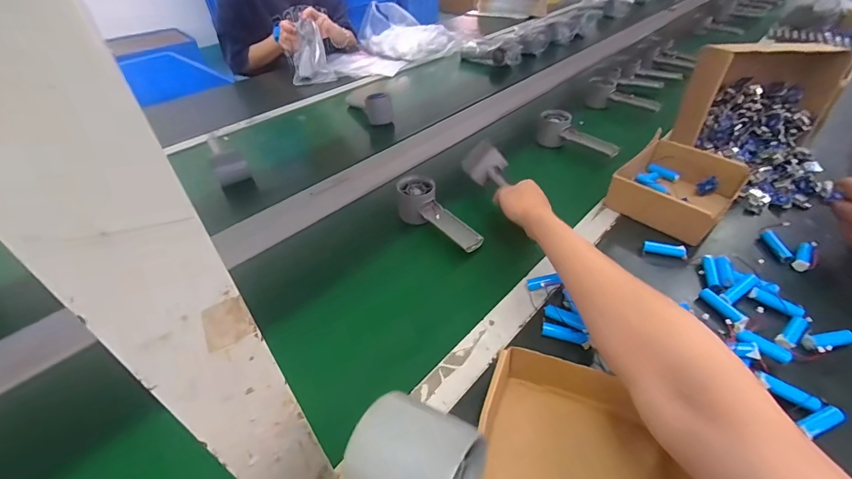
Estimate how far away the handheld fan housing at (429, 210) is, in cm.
54.9
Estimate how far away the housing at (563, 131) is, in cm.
71.6
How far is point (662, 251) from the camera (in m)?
0.50
